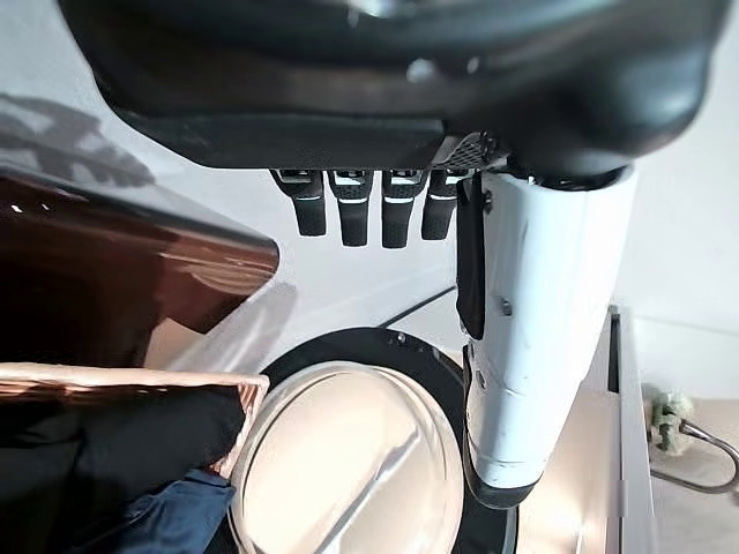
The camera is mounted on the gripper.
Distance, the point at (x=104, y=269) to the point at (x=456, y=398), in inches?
16.1 inches
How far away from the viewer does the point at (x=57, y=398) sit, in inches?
10.0 inches
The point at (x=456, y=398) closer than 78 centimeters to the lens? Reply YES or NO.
YES
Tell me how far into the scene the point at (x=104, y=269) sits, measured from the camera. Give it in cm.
32.3 centimeters
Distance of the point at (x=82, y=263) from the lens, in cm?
30.8 centimeters
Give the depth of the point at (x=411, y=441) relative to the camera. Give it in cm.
45.2 centimeters
